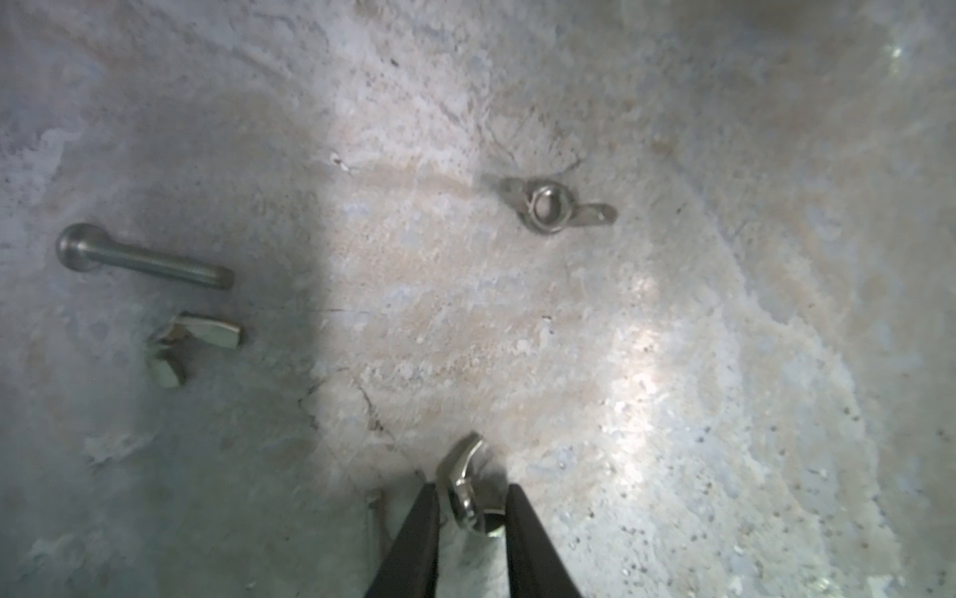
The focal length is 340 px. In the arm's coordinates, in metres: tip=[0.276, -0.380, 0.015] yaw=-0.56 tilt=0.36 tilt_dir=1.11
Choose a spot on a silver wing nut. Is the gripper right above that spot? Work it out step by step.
Silver wing nut: at (461, 481)
Spot straight below the gripper: (474, 481)
Offset right in the picture ≈ -0.004 m
Offset up in the picture ≈ 0.000 m
Picture right, in the arm's axes = (cos(yaw), sin(yaw)) = (cos(-0.56), sin(-0.56)) = (0.847, -0.531)
Picture up, in the arm's axes = (-sin(yaw), cos(yaw)) = (0.531, 0.847)
Move = offset right × picture right + offset up × picture up = -0.004 × (0.847, -0.531) + 0.000 × (0.531, 0.847) = (-0.003, 0.002) m
Goal = tip + move = (0.276, -0.380) + (-0.003, 0.002) = (0.273, -0.378) m
Distance to move = √((-0.003)² + 0.002²) = 0.004 m
Lined up (within 0.02 m)? 0.004 < 0.02, so yes
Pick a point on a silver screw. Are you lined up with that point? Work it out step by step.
Silver screw: at (140, 258)
Spot straight below the gripper: (474, 481)
Offset right in the picture ≈ -0.092 m
Offset up in the picture ≈ 0.063 m
Picture right, in the arm's axes = (cos(yaw), sin(yaw)) = (cos(-0.56), sin(-0.56)) = (0.847, -0.531)
Picture up, in the arm's axes = (-sin(yaw), cos(yaw)) = (0.531, 0.847)
Move = offset right × picture right + offset up × picture up = -0.092 × (0.847, -0.531) + 0.063 × (0.531, 0.847) = (-0.044, 0.102) m
Goal = tip + move = (0.276, -0.380) + (-0.044, 0.102) = (0.232, -0.278) m
Distance to move = √((-0.044)² + 0.102²) = 0.111 m
Lined up (within 0.02 m)? 0.111 ≥ 0.02, so no
